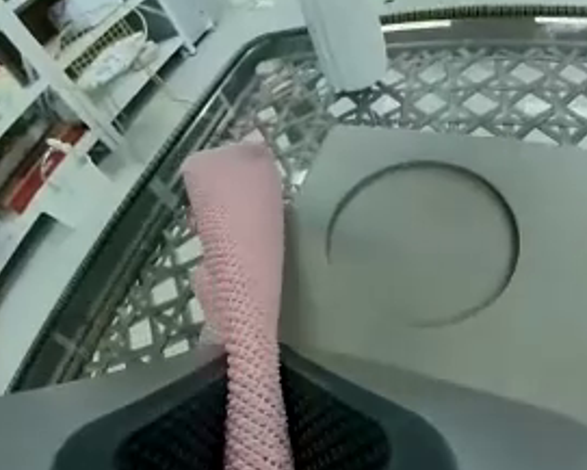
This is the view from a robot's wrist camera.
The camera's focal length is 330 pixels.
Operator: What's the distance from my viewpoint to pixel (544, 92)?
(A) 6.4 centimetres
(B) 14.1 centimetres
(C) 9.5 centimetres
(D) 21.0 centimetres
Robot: D
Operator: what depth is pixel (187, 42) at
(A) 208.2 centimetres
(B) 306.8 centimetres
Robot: A
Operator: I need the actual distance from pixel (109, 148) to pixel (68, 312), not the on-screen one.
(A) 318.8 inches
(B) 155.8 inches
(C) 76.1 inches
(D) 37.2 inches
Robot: C
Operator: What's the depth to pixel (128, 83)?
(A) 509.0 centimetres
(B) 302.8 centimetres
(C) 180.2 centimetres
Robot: C
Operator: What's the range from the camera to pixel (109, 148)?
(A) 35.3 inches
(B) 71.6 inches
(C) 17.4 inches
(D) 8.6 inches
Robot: B
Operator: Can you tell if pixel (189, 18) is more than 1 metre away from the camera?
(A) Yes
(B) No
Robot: A
